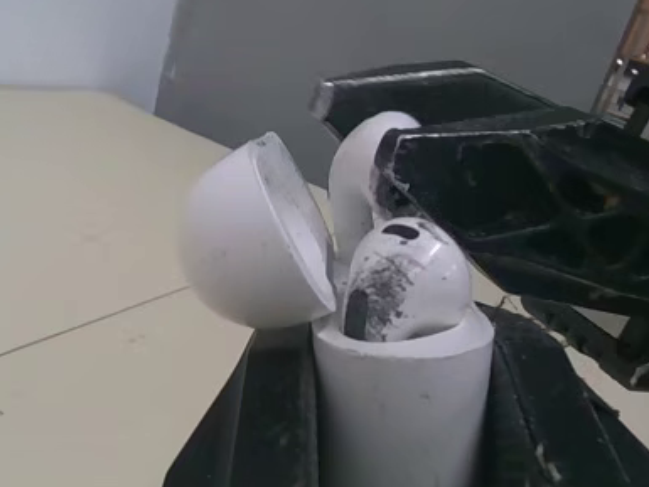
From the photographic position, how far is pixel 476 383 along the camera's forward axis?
0.069 m

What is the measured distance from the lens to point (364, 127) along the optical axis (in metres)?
0.091

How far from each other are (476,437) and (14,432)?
0.232 m

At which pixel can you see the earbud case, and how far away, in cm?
(402, 433), 6.8 cm

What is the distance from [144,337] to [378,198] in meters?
0.286

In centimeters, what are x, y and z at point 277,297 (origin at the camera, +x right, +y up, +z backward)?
(-0.5, -0.6, -7.3)

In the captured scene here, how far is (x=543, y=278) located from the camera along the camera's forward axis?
0.335 ft

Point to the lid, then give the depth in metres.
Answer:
(252, 230), 0.072 metres

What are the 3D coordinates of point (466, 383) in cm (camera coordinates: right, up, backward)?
(1.5, -1.4, -6.8)

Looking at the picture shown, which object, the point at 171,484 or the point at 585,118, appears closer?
the point at 171,484

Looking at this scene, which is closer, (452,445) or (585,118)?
(452,445)

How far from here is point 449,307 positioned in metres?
0.072

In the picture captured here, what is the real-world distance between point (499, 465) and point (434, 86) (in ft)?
0.200

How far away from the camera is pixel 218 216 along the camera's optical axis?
0.240 ft

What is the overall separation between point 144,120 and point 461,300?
74.4 cm

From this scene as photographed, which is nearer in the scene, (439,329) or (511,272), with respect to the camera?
(439,329)

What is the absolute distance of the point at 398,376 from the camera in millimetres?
66

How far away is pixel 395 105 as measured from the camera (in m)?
0.104

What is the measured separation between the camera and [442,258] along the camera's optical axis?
0.073m
